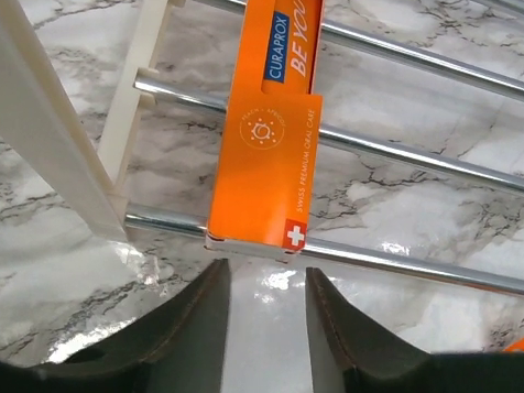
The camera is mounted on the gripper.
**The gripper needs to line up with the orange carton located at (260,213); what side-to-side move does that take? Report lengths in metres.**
Looks like 0.002 m left.

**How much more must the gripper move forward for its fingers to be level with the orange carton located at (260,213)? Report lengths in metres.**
Approx. 0.020 m.

